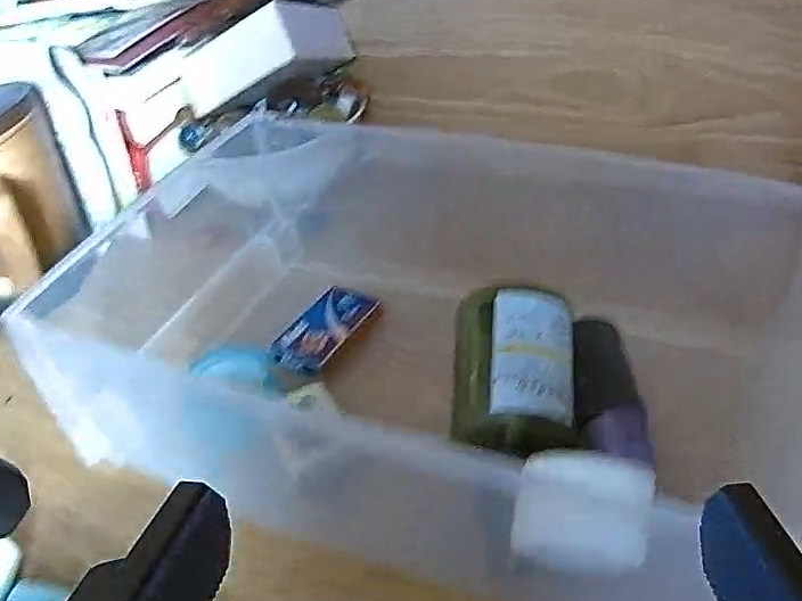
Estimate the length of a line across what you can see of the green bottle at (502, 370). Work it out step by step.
True span: about 3.7 cm
Edge pixels: (455, 370), (572, 370)
Apparent span = 572 - 455 = 117 px
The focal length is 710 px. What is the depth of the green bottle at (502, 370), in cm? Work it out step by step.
Distance = focal length * true span / apparent span = 710 * 3.7 / 117 = 22.5 cm
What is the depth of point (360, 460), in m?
0.172
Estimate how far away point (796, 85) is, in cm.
32.7
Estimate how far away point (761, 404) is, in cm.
25.8
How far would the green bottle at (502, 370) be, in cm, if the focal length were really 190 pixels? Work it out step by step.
Distance = focal length * true span / apparent span = 190 * 3.7 / 117 = 6.0 cm
